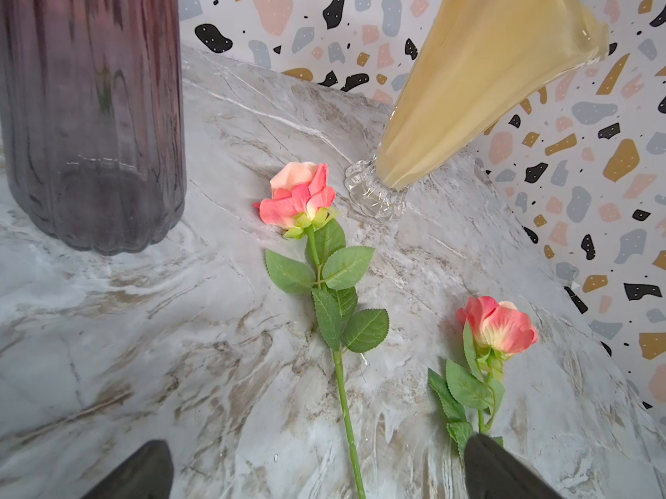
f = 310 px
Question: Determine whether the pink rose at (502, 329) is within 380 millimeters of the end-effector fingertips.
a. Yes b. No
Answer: a. Yes

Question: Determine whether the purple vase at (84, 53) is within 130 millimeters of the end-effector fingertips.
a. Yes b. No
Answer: b. No

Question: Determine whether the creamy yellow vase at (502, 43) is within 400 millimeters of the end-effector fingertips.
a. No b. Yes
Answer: b. Yes

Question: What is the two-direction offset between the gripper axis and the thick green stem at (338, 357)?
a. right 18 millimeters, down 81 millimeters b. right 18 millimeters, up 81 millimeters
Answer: a. right 18 millimeters, down 81 millimeters

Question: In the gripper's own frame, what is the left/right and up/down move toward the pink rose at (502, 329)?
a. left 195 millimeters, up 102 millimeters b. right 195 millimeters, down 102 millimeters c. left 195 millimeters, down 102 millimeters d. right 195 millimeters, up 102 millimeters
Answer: b. right 195 millimeters, down 102 millimeters

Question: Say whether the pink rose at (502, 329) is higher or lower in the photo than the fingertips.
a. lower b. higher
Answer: b. higher

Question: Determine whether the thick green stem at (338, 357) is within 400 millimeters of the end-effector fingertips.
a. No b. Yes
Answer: b. Yes

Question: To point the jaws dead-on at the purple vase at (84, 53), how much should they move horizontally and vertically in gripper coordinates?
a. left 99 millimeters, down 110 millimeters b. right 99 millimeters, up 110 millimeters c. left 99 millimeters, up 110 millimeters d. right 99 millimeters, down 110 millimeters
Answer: c. left 99 millimeters, up 110 millimeters

